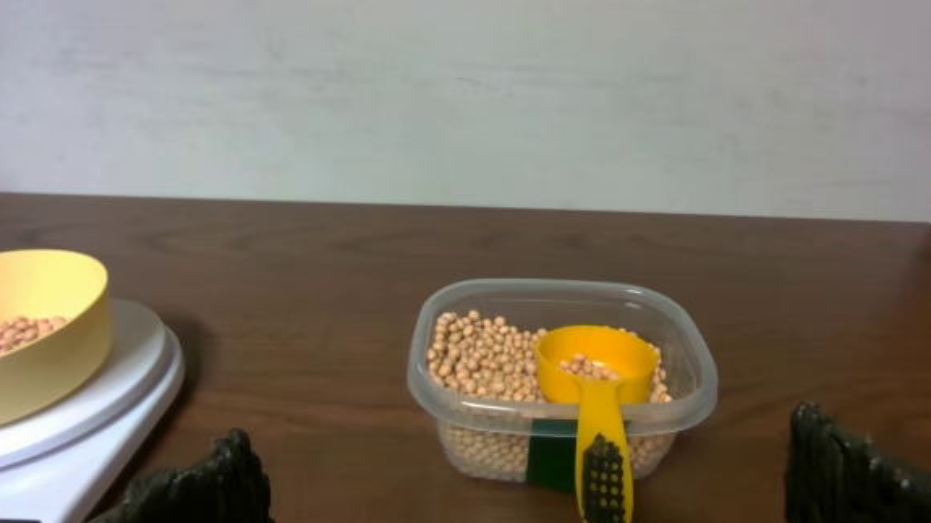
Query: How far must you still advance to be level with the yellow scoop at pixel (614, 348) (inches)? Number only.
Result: 8
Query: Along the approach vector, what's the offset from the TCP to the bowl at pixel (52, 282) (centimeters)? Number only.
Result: 21
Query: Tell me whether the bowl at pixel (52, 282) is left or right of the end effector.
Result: left
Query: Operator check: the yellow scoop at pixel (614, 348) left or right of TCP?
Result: right
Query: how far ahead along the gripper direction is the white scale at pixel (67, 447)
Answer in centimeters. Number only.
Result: 14
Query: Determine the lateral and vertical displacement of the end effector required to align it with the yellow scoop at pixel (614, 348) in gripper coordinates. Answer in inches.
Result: 2 to the right, 4 down
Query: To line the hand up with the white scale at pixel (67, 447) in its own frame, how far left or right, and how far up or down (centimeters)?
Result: 23 to the left, 11 down
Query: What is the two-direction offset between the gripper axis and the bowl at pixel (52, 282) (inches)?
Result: 11 to the left, 2 down
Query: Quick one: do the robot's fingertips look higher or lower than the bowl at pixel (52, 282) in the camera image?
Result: lower
